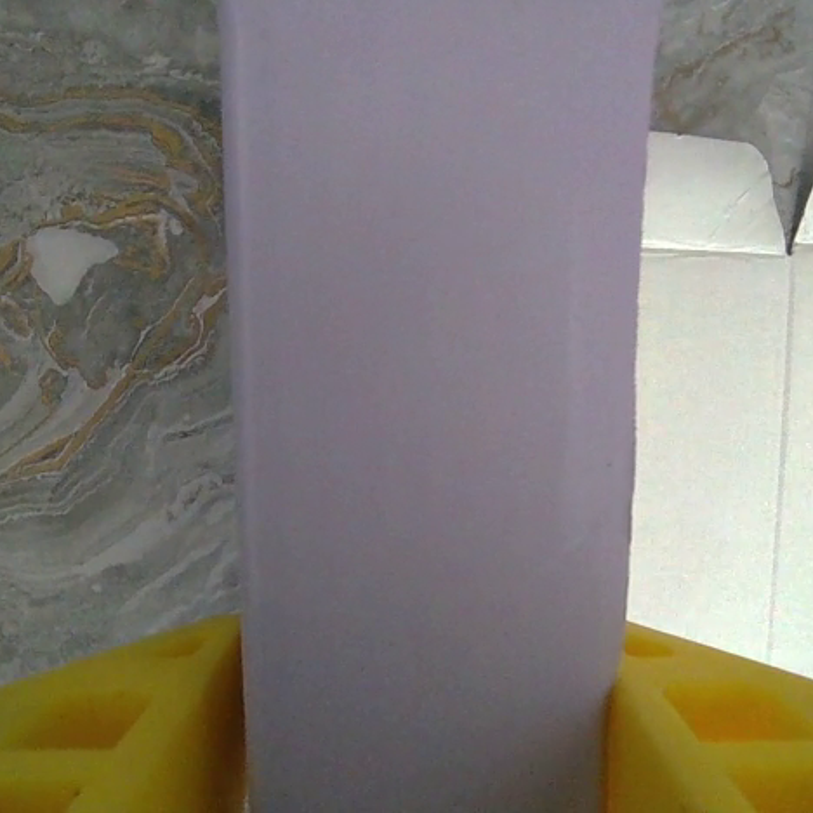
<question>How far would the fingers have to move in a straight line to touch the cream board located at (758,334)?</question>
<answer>204 mm in a straight line.</answer>
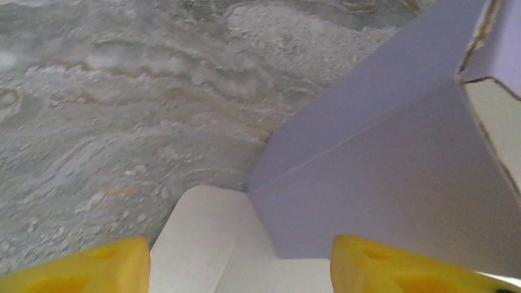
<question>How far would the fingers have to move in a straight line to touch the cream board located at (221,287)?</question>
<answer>88 mm in a straight line.</answer>
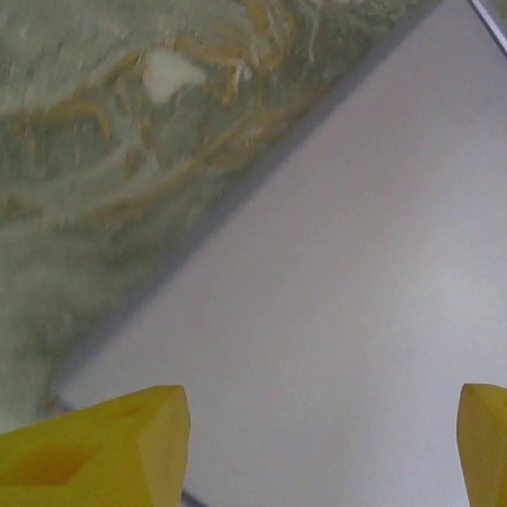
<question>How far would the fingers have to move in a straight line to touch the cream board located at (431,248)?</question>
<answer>102 mm in a straight line.</answer>
